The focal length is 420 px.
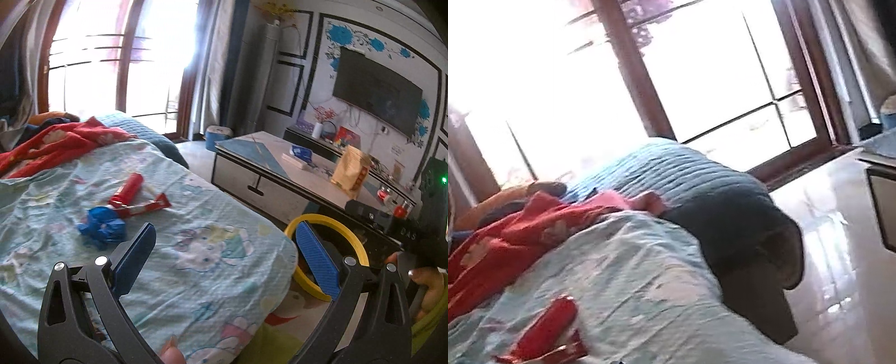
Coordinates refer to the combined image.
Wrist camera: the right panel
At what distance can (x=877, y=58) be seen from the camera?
1.729 metres

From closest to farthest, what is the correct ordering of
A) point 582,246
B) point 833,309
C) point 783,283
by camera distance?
point 582,246 < point 783,283 < point 833,309

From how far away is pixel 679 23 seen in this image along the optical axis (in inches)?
74.38

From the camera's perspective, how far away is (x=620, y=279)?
490mm

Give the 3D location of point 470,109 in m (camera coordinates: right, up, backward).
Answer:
(-0.904, 0.350, -1.714)

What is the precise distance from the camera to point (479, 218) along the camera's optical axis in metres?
1.482

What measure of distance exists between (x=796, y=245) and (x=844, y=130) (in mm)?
1379

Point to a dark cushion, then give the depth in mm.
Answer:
[711,194], 912 mm

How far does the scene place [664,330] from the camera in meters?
0.356

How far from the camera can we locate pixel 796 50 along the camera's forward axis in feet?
6.529

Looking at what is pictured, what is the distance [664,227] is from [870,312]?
698 millimetres

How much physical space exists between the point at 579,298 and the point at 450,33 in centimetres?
165.8

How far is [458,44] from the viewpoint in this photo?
64.59 inches

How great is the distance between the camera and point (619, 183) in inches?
50.29

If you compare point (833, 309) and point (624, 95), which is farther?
point (624, 95)

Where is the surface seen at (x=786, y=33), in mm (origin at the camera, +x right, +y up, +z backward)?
(525, 759, -1967)

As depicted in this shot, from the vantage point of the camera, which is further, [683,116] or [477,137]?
[683,116]

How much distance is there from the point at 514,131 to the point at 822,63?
4.867 feet
